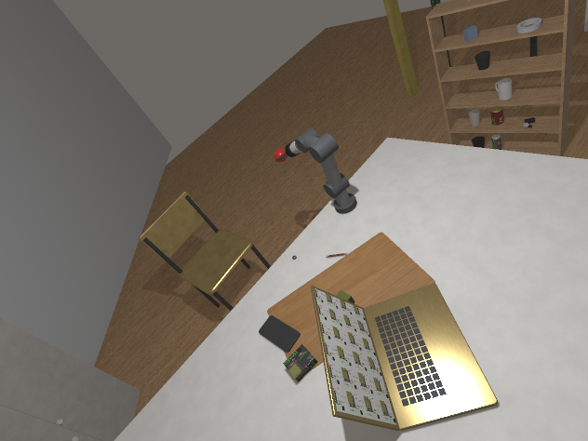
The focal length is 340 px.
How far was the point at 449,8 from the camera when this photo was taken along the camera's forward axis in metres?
1.945

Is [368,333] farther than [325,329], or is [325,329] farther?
[368,333]

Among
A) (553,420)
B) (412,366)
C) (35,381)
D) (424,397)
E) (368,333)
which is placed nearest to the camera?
(553,420)

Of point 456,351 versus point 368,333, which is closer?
point 456,351

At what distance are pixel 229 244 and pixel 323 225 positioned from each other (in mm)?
1030

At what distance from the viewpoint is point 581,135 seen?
2.244m

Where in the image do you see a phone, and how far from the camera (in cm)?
[279,333], 120.0 cm

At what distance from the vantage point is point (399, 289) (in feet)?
3.674

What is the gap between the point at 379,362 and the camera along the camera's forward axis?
0.976m

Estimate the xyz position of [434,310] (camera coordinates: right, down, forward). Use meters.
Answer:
(0.409, 0.264, 1.012)

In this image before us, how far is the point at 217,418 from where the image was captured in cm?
109.8

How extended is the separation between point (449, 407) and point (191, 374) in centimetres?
87.3

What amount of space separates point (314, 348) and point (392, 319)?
0.874 feet

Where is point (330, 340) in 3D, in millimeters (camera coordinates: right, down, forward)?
(96, 314, 905)

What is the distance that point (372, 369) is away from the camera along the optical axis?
934 millimetres

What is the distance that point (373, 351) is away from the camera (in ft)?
3.262

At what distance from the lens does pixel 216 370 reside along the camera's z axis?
122.4 centimetres

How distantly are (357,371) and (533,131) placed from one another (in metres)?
2.064

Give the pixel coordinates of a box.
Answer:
(300, 363)

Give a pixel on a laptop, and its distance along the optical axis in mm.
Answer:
(398, 360), 958 mm
